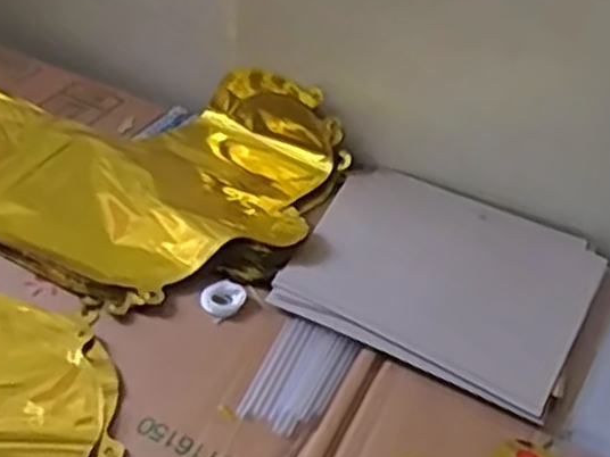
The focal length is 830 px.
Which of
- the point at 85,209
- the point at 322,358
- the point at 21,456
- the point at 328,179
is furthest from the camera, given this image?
the point at 328,179

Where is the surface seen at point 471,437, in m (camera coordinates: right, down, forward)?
(0.100, 0.125, 0.511)

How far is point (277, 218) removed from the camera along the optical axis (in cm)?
62.9

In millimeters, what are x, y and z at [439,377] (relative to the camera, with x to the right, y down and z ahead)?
(87, 96, 546)

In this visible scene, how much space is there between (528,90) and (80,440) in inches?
18.84

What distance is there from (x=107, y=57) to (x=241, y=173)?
708 millimetres

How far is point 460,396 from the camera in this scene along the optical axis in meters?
0.535

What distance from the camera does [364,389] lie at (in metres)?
0.532

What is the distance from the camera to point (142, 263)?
584 millimetres

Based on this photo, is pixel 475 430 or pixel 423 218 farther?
pixel 423 218

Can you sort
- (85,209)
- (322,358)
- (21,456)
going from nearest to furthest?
(21,456) < (322,358) < (85,209)

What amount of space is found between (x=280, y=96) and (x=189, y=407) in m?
0.297

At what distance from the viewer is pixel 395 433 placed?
507 millimetres

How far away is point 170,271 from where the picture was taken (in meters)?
0.582

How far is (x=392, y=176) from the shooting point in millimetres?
691

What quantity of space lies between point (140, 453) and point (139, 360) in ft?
0.219

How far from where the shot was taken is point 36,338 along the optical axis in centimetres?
53.2

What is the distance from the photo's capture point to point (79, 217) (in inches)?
24.03

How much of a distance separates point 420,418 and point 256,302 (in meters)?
0.137

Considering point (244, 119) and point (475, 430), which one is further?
point (244, 119)

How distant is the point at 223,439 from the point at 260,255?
14.9cm

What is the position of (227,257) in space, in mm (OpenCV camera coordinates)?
(-55, 20, 595)

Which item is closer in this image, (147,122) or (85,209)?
(85,209)
